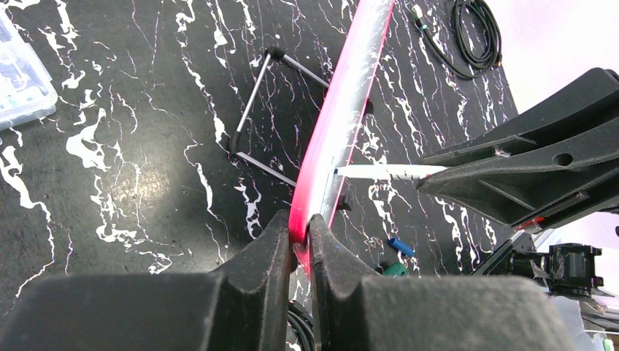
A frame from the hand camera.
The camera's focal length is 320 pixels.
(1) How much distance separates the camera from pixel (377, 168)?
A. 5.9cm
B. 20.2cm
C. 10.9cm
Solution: B. 20.2cm
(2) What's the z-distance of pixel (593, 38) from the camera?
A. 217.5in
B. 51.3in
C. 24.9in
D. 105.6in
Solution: C. 24.9in
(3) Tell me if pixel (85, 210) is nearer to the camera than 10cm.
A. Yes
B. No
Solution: B. No
